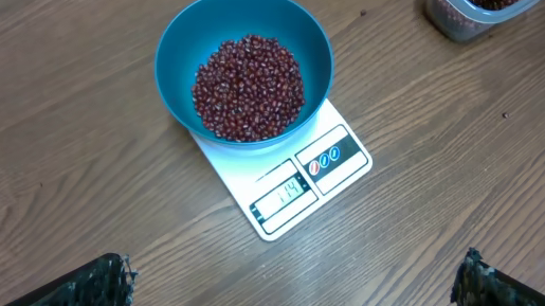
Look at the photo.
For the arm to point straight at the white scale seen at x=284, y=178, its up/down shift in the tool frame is 12 cm down.
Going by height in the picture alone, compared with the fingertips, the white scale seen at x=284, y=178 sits higher.
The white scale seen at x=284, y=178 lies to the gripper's left.
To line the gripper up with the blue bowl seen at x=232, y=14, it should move 7 cm left and 4 cm up.
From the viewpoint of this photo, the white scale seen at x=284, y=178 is 38 cm away.
